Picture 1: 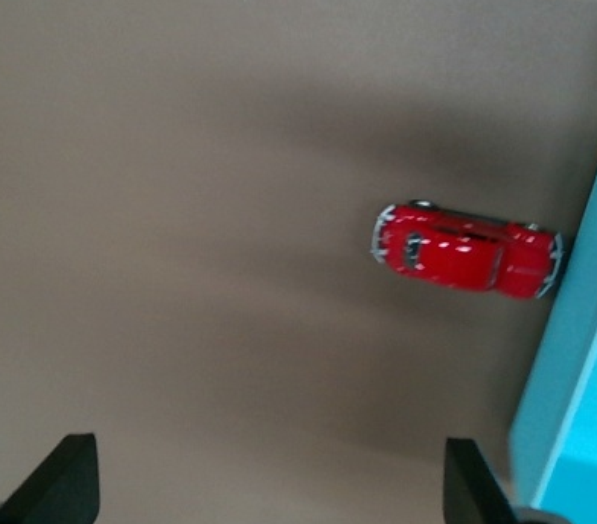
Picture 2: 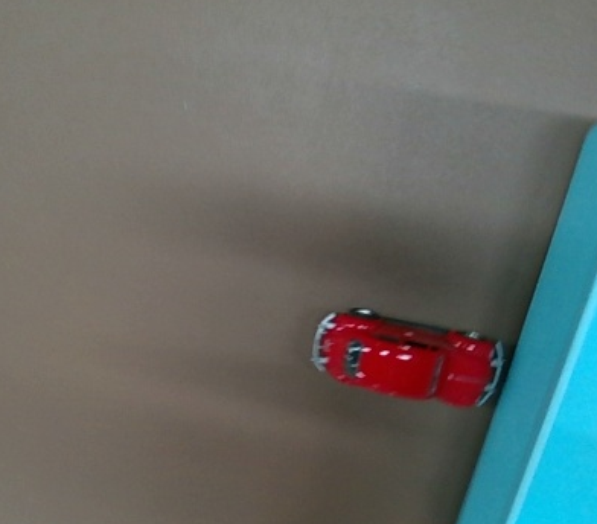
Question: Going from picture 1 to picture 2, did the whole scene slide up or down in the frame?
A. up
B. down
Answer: B. down

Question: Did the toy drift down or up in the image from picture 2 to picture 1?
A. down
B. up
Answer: B. up

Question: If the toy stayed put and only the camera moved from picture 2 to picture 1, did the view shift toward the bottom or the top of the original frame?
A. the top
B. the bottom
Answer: B. the bottom

